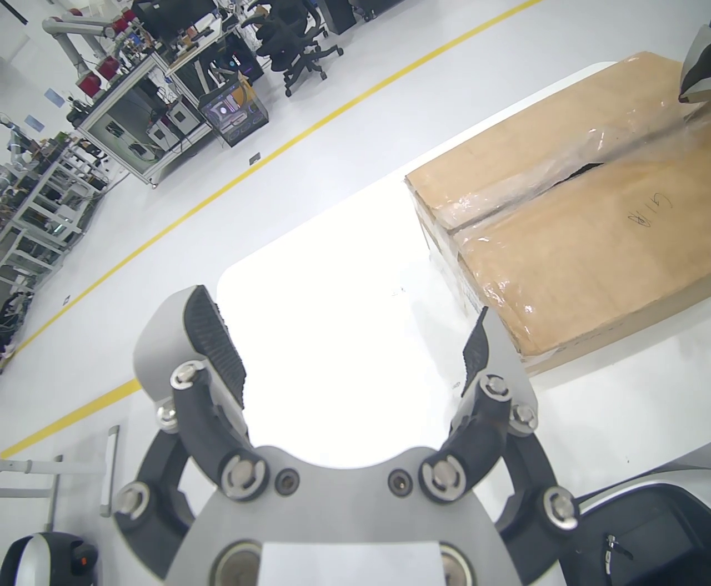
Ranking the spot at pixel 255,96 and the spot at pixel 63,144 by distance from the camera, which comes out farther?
spot at pixel 63,144
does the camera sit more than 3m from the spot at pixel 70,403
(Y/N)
N
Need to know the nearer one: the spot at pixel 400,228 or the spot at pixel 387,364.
spot at pixel 387,364
